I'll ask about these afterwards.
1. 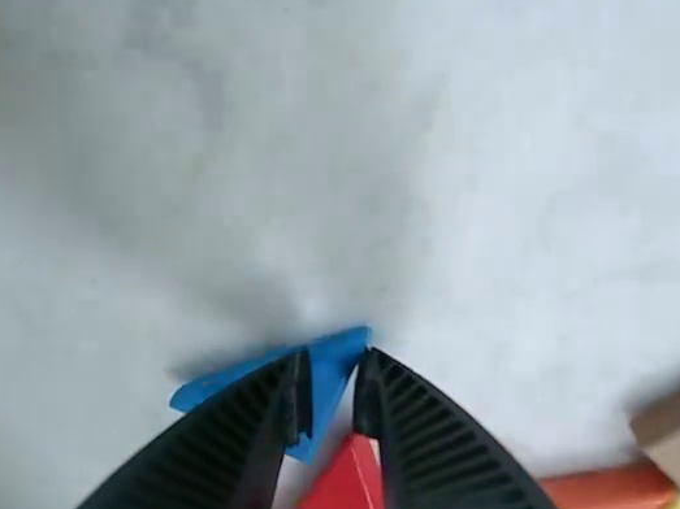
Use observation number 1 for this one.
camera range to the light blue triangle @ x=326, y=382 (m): 0.12
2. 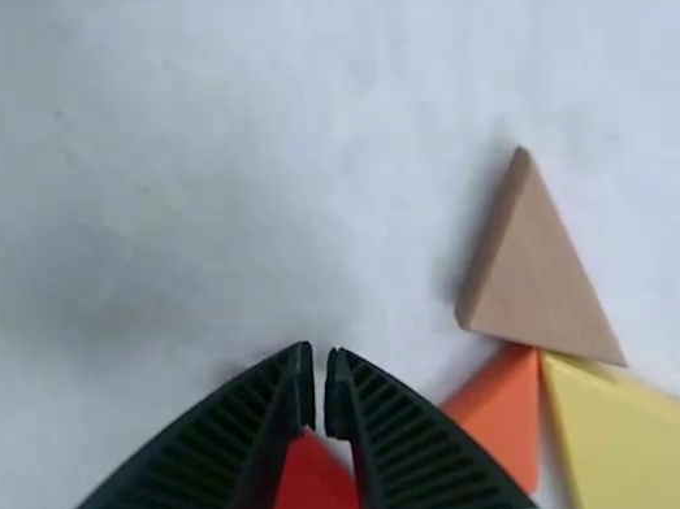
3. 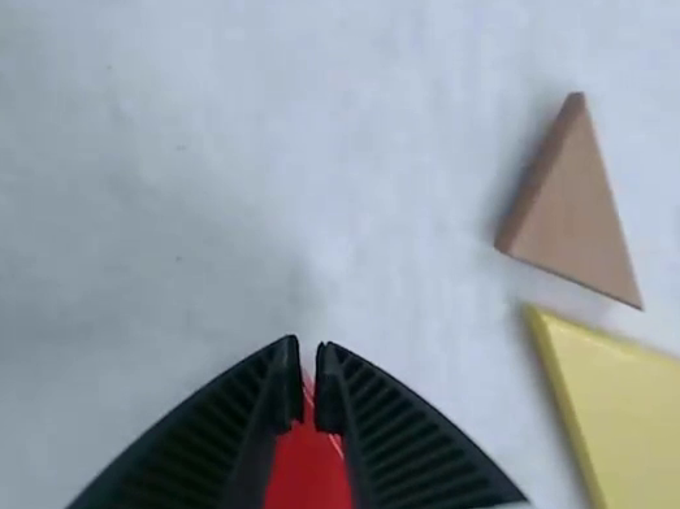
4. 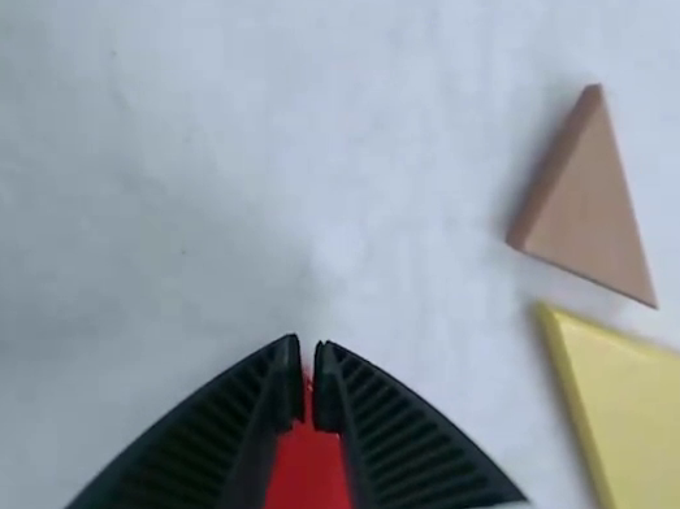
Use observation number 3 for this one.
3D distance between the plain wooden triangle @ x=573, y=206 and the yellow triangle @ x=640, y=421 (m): 0.05
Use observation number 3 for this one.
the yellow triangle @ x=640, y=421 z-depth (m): 0.13
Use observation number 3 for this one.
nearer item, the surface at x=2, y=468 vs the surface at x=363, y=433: surface at x=363, y=433
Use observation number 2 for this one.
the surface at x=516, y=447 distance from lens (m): 0.12
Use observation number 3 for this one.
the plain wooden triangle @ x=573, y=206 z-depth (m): 0.12
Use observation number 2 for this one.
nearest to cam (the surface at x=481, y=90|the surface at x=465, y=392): surface at x=481, y=90
